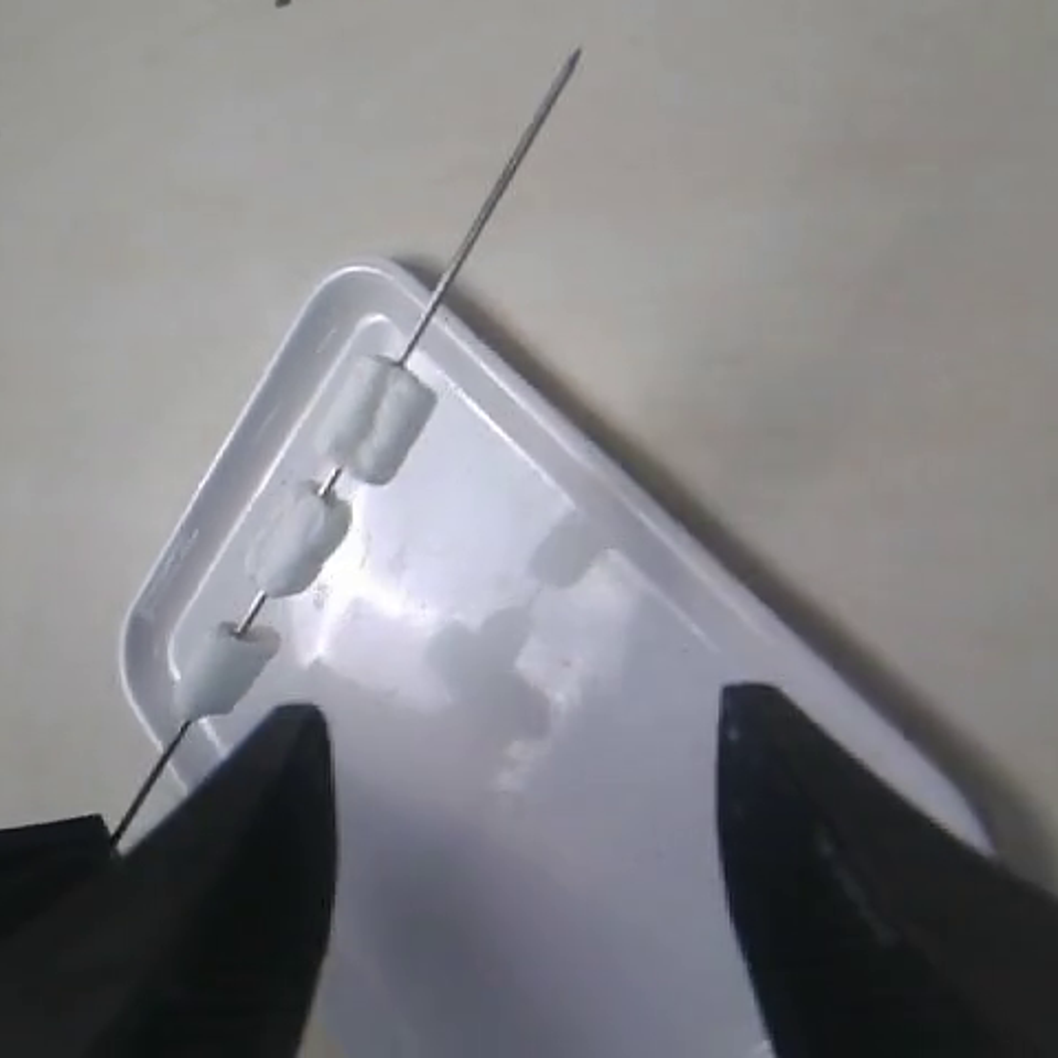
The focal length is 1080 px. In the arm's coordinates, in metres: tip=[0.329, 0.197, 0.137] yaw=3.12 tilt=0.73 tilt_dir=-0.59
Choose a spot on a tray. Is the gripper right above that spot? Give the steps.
Tray: pixel (519, 640)
Where the gripper would land: (918, 650)
Offset right in the picture ≈ -0.107 m
Offset up in the picture ≈ -0.008 m
Picture right, in the arm's axes = (cos(yaw), sin(yaw)) = (cos(3.12), sin(3.12)) = (-1.000, 0.022)
Picture up, in the arm's axes = (-sin(yaw), cos(yaw)) = (-0.022, -1.000)
Move = offset right × picture right + offset up × picture up = -0.107 × (-1.000, 0.022) + (-0.008) × (-0.022, -1.000) = (0.107, 0.006) m
New position = tip + move = (0.329, 0.197) + (0.107, 0.006) = (0.436, 0.203) m
Length of the move = √(0.107² + 0.006²) = 0.107 m
Lined up (within 0.02 m)? 0.107 ≥ 0.02, so no
